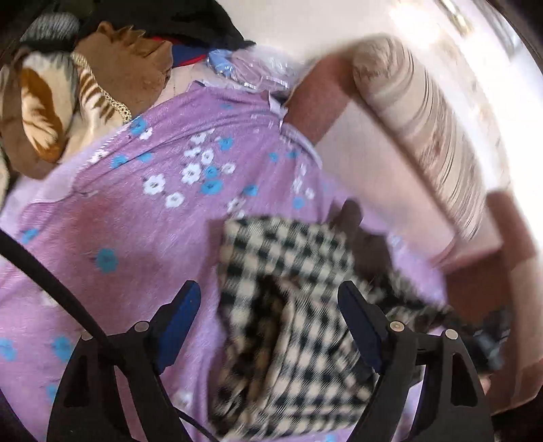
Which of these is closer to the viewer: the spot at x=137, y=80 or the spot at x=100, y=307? spot at x=100, y=307
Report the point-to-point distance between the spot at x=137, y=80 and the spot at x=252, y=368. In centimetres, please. 36.2
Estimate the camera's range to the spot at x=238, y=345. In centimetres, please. 14.8
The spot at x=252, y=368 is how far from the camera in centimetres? 14.0
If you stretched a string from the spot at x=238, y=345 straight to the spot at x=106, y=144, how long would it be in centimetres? 22.8
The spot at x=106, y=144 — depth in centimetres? 15.2
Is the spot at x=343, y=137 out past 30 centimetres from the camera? Yes.
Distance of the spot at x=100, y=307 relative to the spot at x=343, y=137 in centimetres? 47.0
